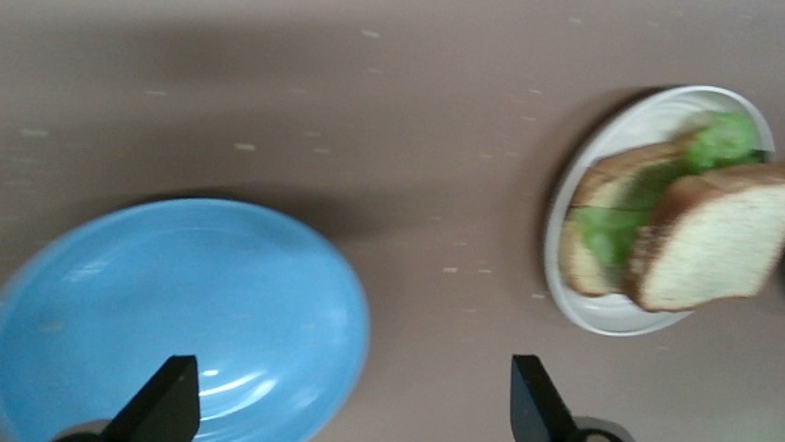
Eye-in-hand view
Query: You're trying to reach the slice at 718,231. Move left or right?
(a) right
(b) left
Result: a
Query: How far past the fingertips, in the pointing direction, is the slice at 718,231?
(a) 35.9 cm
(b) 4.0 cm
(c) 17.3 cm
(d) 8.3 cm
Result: c
